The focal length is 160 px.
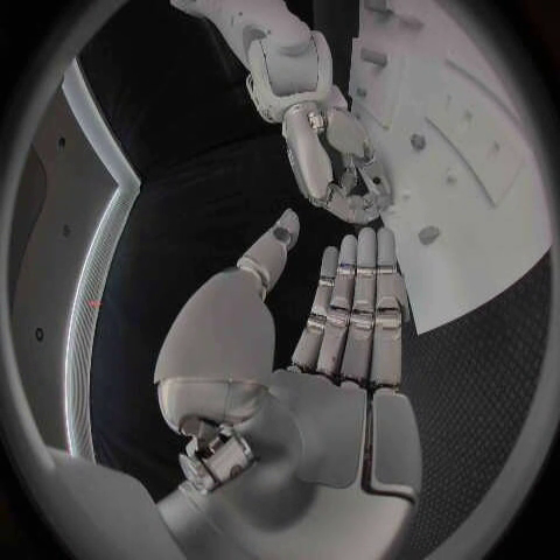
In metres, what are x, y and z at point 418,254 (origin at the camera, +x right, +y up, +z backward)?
(0.182, 0.028, -0.165)

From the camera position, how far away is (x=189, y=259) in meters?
0.820

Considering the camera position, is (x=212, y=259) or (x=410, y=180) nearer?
(x=410, y=180)

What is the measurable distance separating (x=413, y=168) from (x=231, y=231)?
847 mm

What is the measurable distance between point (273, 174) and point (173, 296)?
0.882 meters

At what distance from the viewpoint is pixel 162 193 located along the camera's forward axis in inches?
43.94

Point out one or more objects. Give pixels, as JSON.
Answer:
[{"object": "board", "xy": [490, 233]}]

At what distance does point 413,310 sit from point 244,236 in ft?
2.607

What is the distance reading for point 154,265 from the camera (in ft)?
2.768

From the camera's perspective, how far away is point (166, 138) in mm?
1008

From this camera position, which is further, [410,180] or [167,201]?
[167,201]

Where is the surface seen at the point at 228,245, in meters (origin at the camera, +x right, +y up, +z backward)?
(-0.291, 0.155, -0.821)

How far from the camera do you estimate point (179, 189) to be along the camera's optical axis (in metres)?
1.086

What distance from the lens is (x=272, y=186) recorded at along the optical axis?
953 mm

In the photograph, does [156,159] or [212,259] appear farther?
[156,159]

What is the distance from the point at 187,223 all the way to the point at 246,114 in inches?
35.54

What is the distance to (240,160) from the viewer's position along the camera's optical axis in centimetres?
110.4

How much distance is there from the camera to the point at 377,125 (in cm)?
19.0
